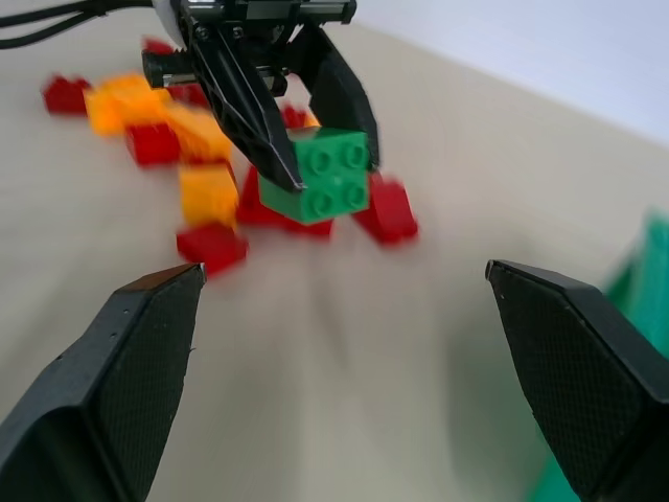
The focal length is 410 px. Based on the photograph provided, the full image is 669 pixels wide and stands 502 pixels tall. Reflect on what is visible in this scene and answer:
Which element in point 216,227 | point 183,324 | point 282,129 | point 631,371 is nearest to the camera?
point 631,371

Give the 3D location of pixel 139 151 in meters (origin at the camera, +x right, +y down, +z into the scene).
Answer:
(-0.134, -0.069, 0.289)

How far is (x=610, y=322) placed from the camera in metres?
0.067

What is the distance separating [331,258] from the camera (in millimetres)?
259

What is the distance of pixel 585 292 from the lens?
0.242ft

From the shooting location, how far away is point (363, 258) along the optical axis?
264mm

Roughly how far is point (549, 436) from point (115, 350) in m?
0.077

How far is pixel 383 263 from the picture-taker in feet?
0.868

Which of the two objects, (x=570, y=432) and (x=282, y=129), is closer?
(x=570, y=432)

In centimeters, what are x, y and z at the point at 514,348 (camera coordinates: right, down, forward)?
(4.0, 2.2, 9.0)

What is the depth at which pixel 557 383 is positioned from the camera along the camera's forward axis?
73 mm

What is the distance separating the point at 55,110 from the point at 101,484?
0.355m

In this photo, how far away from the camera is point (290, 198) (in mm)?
158

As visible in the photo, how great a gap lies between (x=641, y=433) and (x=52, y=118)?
1.313ft

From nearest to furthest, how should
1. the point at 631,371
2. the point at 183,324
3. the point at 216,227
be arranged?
the point at 631,371, the point at 183,324, the point at 216,227

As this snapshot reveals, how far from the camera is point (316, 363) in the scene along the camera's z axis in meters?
0.197

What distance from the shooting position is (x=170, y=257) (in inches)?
9.22

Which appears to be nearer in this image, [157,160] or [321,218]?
[321,218]

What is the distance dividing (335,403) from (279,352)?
0.118ft

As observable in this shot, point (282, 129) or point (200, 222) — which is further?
point (200, 222)

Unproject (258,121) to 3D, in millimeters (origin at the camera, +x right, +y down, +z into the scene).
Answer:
(-26, -46, 150)

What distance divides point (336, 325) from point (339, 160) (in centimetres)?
9.5

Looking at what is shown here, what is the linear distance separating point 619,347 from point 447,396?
0.139 m
